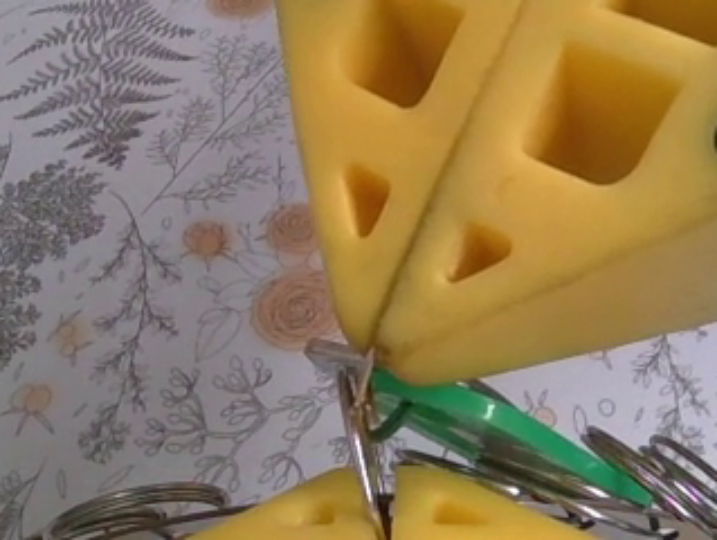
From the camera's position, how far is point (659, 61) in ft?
0.224

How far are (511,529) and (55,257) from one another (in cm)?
33.1

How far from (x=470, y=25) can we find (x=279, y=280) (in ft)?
0.948

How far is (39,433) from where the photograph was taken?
325 millimetres

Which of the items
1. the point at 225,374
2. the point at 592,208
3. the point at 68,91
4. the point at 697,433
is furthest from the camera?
the point at 68,91

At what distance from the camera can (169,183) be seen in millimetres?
397

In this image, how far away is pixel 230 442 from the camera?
318 mm

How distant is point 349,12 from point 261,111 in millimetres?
350

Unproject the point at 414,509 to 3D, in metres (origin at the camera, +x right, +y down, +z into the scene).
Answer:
(0.005, 0.022, 0.082)

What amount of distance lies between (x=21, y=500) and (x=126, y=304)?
84 mm

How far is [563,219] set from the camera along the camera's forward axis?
72 mm

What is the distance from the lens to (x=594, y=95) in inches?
2.94

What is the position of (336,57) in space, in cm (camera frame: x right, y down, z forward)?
(-0.2, -2.0, 8.1)

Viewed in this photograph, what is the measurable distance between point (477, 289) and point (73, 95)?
40.7cm

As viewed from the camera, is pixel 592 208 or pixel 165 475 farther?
pixel 165 475

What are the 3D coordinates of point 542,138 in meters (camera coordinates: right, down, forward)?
(0.016, -0.012, 0.077)

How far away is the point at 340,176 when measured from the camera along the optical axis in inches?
3.20

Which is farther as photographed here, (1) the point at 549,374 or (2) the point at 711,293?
(1) the point at 549,374

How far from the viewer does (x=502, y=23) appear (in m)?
0.074

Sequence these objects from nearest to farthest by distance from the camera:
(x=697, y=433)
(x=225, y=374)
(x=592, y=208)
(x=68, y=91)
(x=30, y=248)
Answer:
(x=592, y=208)
(x=697, y=433)
(x=225, y=374)
(x=30, y=248)
(x=68, y=91)

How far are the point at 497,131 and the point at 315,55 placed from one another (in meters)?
0.020

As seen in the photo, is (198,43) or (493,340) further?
(198,43)

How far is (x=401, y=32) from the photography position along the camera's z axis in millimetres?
84
